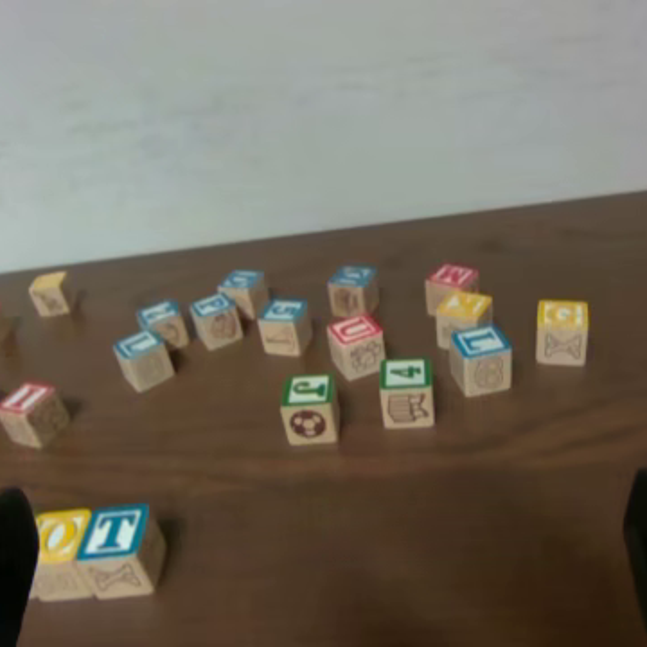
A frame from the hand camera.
the wooden cube at x=484, y=351 depth value: 35.2 centimeters.
the block at x=124, y=545 aperture needed: 4.2 centimeters.
the block at x=124, y=545 depth (from camera): 26.8 centimeters.
